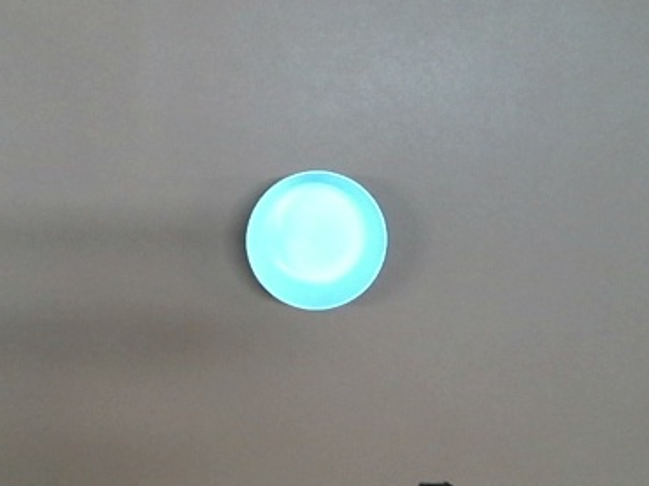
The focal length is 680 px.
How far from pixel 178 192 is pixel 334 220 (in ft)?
0.475

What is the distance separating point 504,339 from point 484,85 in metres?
0.235

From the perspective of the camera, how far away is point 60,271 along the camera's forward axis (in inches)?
24.40

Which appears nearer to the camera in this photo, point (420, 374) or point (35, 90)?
point (35, 90)

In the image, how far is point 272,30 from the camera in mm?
597

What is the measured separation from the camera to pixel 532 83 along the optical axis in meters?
0.617

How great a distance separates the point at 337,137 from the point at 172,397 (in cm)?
29.2

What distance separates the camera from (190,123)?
606 millimetres

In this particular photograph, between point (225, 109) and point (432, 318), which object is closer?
point (225, 109)

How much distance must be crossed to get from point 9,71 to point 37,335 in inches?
9.76

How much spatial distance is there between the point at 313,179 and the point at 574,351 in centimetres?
29.6

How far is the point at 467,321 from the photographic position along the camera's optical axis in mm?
649

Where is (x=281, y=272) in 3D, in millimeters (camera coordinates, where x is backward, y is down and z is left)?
(-620, 27, 40)

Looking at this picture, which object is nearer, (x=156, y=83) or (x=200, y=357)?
(x=156, y=83)

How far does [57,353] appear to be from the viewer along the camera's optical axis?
2.072 feet

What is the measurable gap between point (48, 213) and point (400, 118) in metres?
0.334

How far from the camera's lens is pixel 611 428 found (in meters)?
0.673

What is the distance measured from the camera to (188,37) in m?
0.594

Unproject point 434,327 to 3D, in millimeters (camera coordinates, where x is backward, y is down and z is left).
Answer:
(-648, 79, -101)

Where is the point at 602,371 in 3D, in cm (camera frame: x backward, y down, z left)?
(-66.3, 12.1, -26.1)

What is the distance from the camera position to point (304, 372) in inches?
25.54
